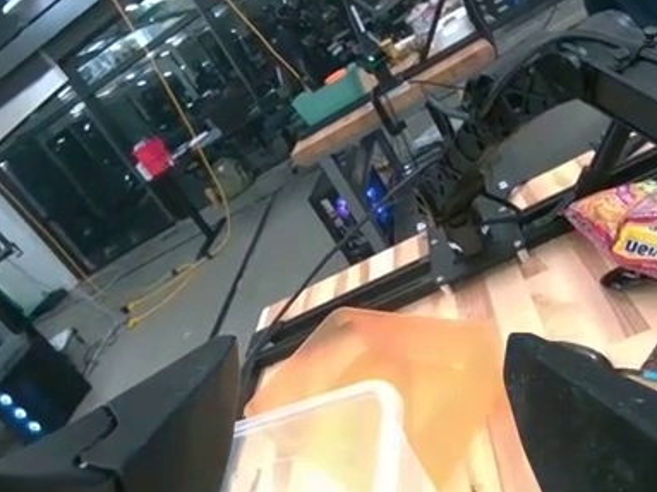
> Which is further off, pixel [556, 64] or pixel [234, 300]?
pixel [234, 300]
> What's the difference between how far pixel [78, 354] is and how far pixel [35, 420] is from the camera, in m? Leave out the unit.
0.74
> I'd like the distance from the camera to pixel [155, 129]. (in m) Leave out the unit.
4.60
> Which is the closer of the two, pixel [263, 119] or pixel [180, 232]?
pixel [263, 119]
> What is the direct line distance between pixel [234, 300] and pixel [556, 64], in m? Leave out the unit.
3.21
